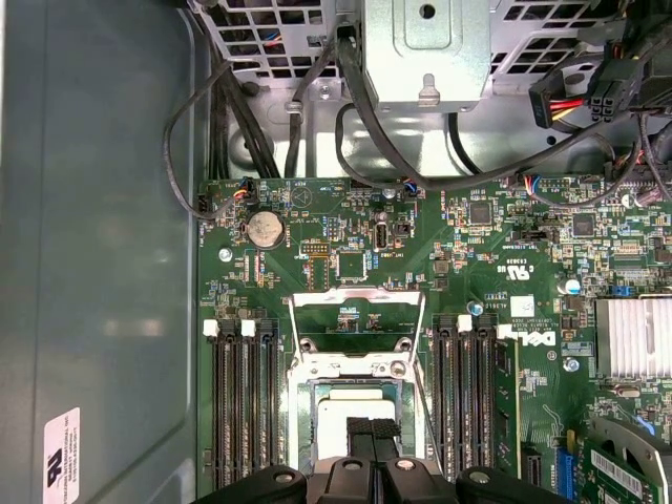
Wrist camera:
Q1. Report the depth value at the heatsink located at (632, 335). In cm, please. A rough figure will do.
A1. 22 cm.

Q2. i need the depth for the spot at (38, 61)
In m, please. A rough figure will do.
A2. 0.12 m.

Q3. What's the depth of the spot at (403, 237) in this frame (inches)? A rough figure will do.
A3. 9 in.

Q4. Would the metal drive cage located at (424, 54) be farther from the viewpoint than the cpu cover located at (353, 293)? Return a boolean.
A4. False

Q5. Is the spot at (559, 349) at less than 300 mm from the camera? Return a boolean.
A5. True

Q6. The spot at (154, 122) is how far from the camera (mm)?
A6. 195 mm.

